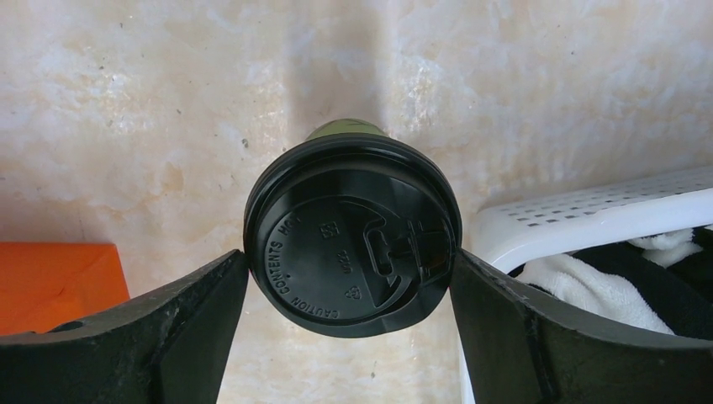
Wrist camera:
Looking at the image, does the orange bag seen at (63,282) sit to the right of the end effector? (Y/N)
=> N
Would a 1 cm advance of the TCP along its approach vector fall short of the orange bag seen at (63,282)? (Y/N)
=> Y
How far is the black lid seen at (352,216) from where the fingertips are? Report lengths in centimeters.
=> 2.8 cm
